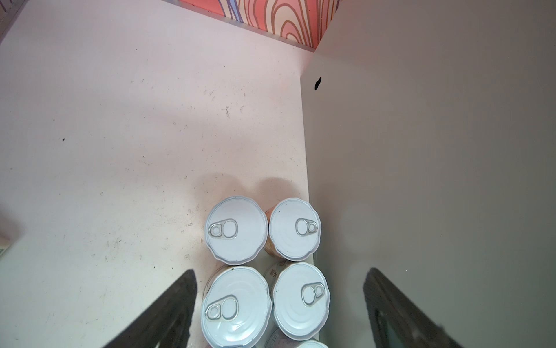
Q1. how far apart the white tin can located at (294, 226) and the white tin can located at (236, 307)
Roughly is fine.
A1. 11cm.

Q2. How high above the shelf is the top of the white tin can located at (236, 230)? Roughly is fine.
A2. 6cm.

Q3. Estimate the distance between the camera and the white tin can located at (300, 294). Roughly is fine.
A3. 23cm.

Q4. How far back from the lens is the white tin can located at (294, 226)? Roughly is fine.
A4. 26cm.

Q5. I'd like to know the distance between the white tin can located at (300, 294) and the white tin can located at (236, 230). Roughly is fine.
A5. 11cm.

